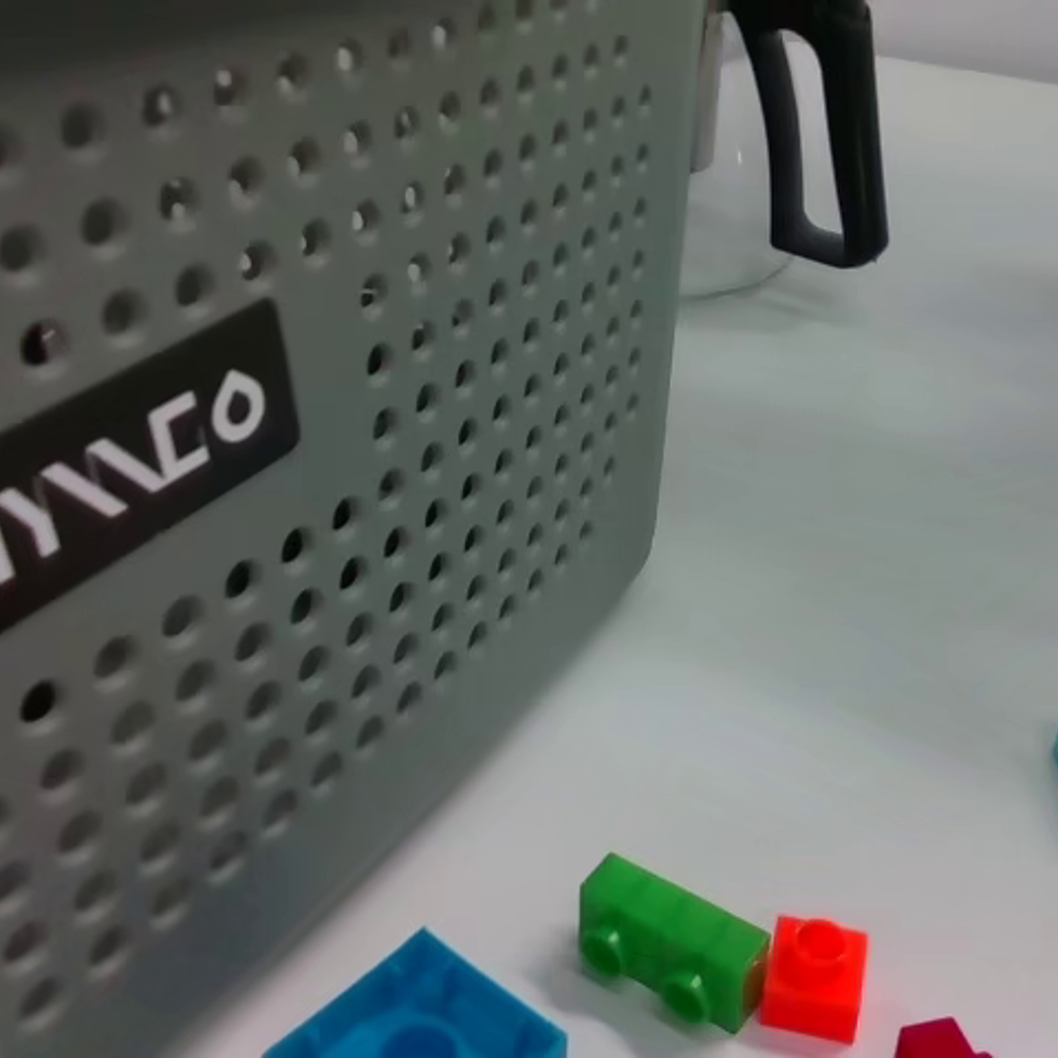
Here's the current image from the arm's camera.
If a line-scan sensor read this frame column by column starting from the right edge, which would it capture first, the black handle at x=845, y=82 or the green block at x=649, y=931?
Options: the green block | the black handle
the black handle
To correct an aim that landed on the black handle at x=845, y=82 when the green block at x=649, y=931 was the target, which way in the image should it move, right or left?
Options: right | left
left
